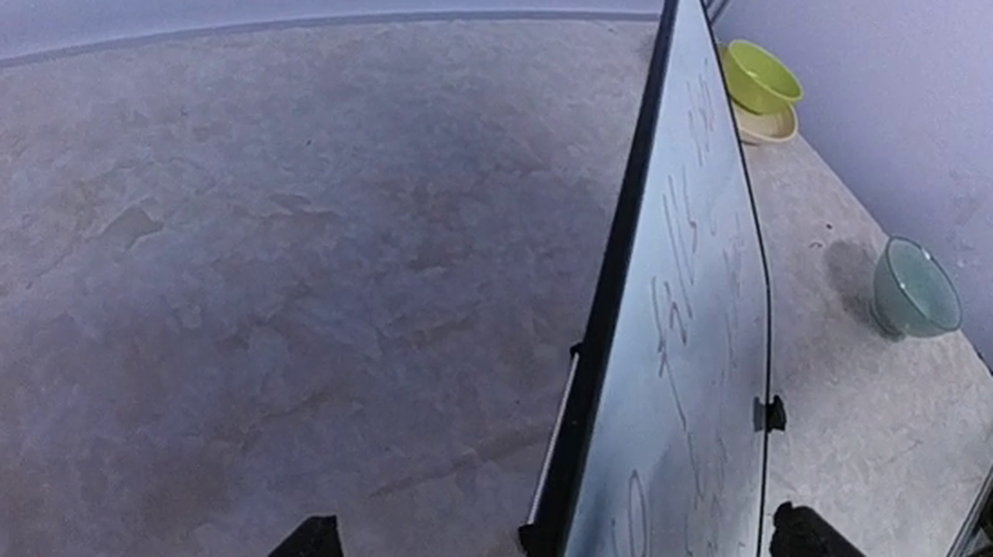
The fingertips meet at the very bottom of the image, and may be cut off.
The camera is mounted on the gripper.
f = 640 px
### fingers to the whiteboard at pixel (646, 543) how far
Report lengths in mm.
70 mm.

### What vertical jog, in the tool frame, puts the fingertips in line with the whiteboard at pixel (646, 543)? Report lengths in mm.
53 mm down.

